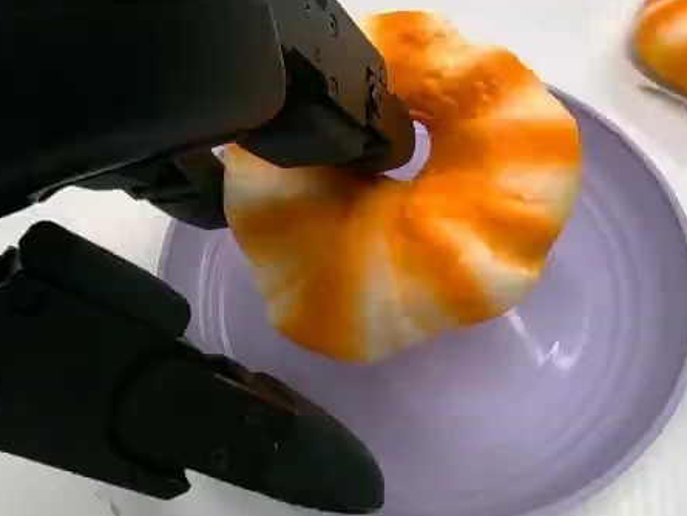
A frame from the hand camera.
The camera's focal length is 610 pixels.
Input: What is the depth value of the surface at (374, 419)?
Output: 23.1 cm.
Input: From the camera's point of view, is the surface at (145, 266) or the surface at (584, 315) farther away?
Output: The surface at (145, 266).
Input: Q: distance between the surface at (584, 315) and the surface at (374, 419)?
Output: 8.9 cm.
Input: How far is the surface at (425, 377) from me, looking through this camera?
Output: 23.7 cm.
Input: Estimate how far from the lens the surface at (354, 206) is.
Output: 15.0 cm.
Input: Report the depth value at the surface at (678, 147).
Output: 27.3 cm.
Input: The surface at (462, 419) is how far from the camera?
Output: 22.8 cm.
